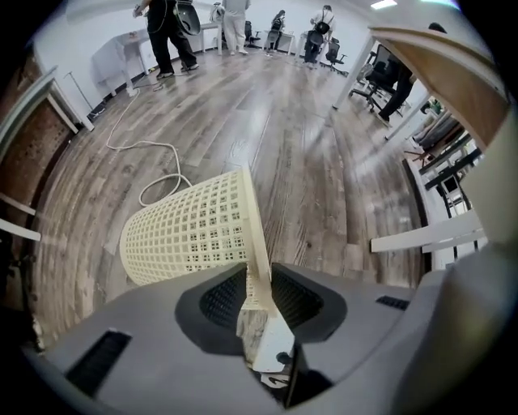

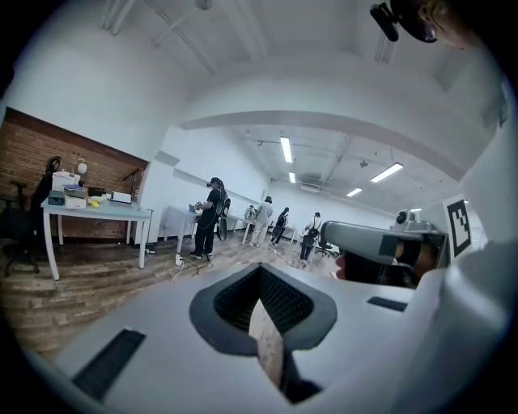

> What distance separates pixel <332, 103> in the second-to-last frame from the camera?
roughly 779 millimeters
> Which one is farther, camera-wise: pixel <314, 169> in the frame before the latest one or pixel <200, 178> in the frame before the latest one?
pixel <314, 169> in the frame before the latest one
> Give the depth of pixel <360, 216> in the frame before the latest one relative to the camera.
roughly 413 millimeters
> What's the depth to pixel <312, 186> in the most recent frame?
roughly 5231 millimeters
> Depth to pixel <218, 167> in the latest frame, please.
roughly 2930 millimeters
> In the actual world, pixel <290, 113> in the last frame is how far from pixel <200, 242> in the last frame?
roughly 2289 millimeters
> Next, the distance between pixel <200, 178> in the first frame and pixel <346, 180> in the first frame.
roughly 604 millimeters
